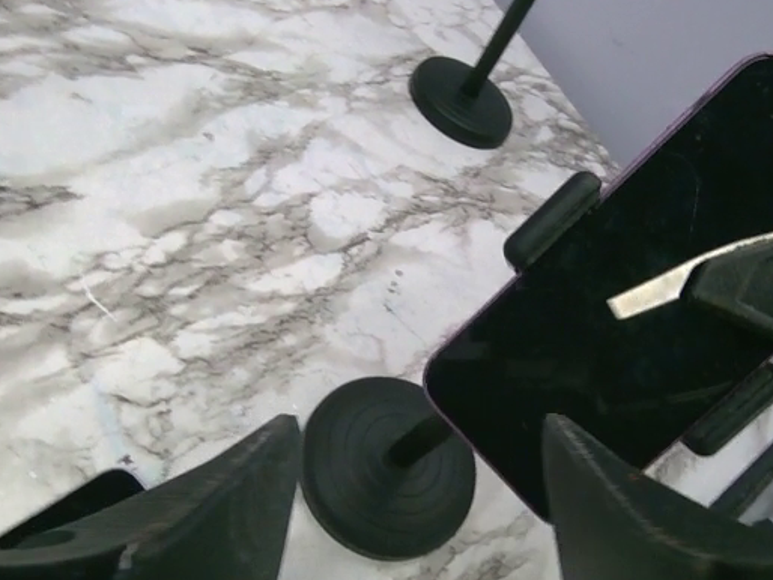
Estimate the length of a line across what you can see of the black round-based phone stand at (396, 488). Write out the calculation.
Physical size ≈ 10.8 cm
Edges: (324, 400), (441, 543)
Size in pixels = √((441 − 324)² + (543 − 400)²) = 185 px
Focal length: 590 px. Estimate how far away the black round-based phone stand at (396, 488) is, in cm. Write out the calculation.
Depth = focal length × physical size / size in pixels = 590 × 10.8 / 185 = 34.4 cm
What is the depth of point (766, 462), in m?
0.551
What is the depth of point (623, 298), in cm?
17.8
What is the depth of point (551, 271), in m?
0.180
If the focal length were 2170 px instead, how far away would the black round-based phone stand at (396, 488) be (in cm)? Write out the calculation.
Depth = focal length × physical size / size in pixels = 2170 × 10.8 / 185 = 126.7 cm
